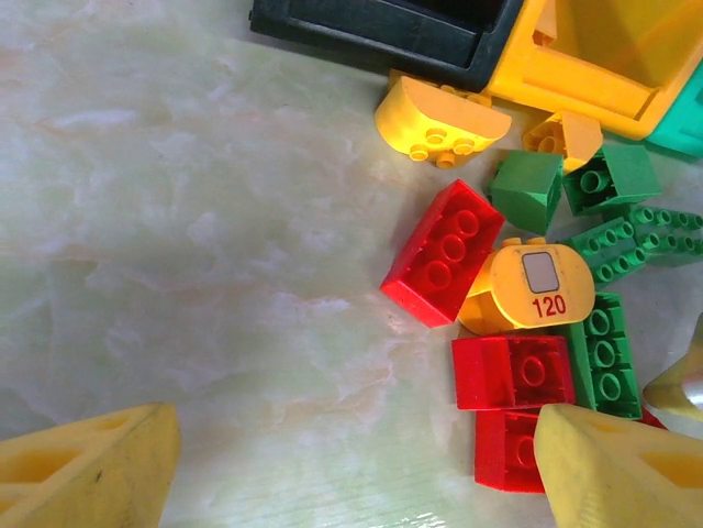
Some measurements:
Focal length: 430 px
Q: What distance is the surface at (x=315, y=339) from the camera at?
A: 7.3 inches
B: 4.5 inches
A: A
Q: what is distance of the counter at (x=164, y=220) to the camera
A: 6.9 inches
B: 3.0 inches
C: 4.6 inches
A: A
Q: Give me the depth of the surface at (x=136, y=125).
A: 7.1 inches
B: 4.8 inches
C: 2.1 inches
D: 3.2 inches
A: A
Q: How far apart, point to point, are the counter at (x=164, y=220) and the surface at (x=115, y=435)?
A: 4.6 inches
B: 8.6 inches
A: A
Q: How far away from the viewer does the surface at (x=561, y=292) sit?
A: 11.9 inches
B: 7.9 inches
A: B
